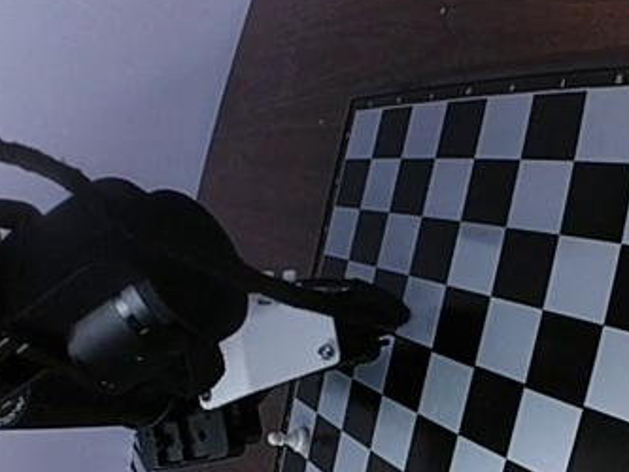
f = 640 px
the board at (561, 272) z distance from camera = 0.243m.
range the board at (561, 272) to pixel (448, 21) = 0.198m.
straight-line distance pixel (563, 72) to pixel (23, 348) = 0.243m.
